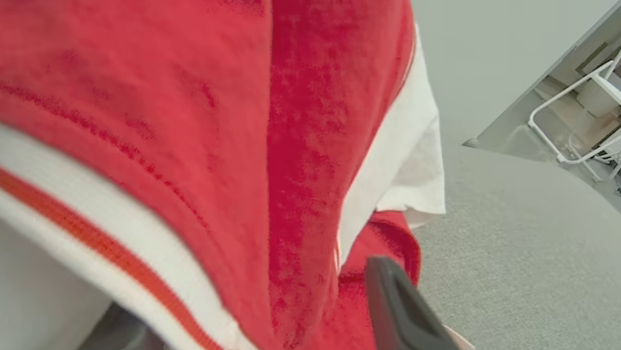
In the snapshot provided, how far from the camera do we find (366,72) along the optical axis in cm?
12.8

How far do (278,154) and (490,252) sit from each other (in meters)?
0.317

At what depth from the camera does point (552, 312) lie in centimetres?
37.8

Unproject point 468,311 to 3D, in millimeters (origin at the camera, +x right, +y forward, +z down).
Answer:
(99, 312, 86)

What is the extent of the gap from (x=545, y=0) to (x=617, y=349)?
67.4cm

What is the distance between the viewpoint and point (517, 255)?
0.420m

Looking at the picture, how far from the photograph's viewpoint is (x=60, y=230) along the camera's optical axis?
0.080 metres

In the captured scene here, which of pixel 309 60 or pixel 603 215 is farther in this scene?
pixel 603 215

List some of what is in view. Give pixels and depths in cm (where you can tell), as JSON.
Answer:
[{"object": "seat", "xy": [608, 318], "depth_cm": 44.1}, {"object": "clothing", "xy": [161, 21]}]

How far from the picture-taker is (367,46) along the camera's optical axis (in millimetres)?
128

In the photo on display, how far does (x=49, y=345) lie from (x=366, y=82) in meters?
0.124

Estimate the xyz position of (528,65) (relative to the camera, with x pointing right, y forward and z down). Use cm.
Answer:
(42.2, 103.1, -21.2)

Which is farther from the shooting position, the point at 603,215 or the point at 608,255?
the point at 603,215

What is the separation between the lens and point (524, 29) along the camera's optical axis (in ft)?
3.046

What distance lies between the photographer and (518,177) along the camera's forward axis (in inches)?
24.04

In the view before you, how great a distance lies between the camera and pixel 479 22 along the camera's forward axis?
85.0 centimetres
